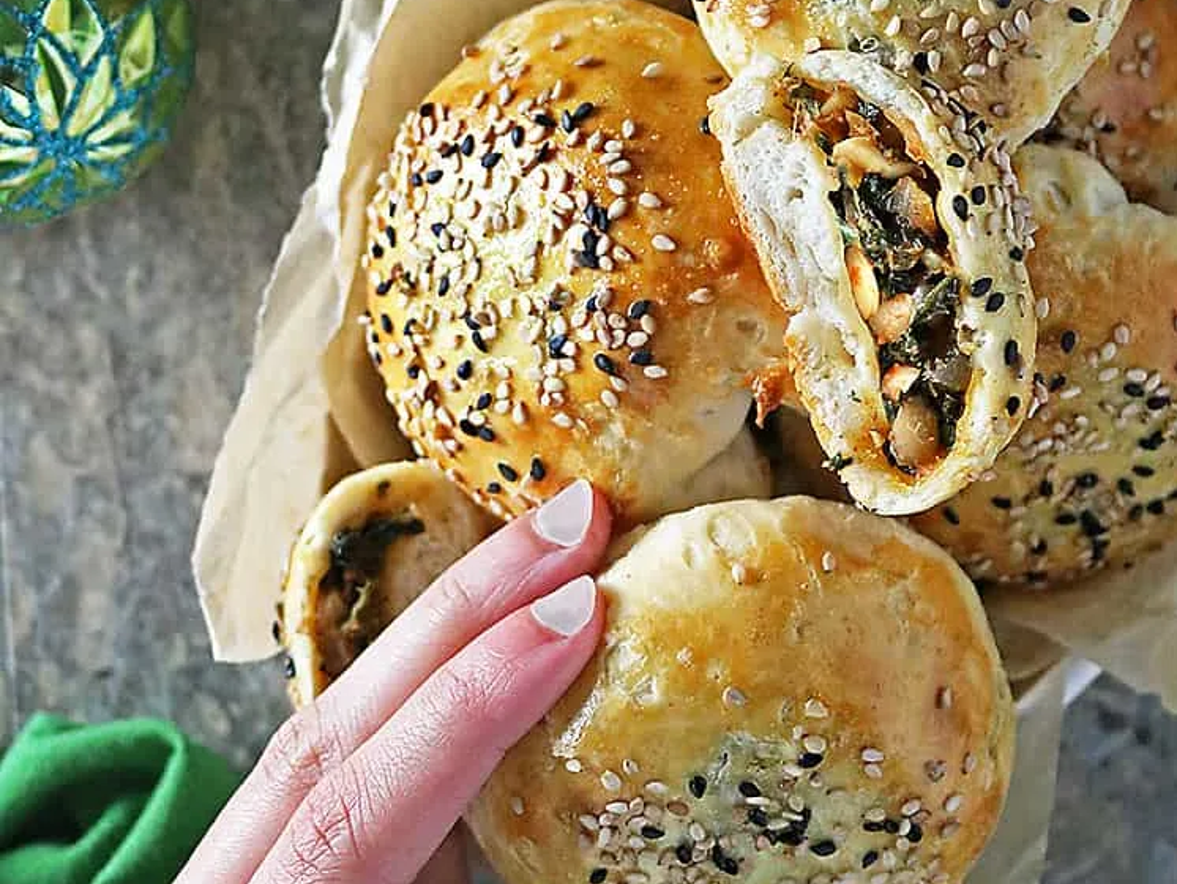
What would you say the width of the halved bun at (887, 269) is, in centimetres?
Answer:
3.9 cm
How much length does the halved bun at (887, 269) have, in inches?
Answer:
2.8 in
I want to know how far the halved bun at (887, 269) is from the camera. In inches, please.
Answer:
20.1 in
